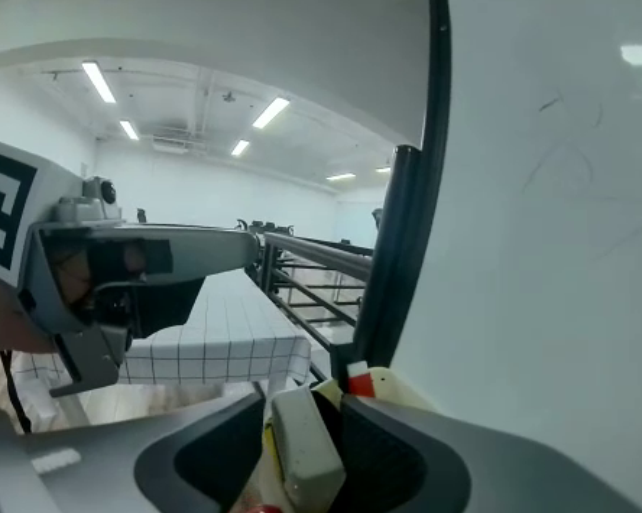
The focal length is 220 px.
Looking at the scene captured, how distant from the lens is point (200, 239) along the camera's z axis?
0.119 metres

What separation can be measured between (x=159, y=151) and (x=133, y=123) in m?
0.944

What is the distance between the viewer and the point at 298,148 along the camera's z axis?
5.312 metres

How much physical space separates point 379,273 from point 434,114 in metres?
0.128

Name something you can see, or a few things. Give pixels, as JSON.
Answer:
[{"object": "red marker cap", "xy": [360, 385]}, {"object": "grey-white eraser", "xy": [304, 454]}]

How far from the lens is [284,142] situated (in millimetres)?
5037

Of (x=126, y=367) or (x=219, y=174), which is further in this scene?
(x=219, y=174)

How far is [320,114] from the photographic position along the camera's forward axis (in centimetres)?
390.8

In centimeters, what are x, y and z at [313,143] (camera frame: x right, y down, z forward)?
(-17.0, -266.6, 497.6)

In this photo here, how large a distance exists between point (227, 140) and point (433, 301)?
609.8 centimetres

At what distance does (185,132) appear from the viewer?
4619mm

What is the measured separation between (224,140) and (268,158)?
119.5 cm

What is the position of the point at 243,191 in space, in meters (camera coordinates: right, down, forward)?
(-1.930, -1.681, 5.326)

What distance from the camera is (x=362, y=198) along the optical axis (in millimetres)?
5933

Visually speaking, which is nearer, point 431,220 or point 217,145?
point 431,220

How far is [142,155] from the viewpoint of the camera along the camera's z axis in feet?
14.368

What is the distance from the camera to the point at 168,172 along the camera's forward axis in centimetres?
471.2

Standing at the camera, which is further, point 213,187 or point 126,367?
point 213,187
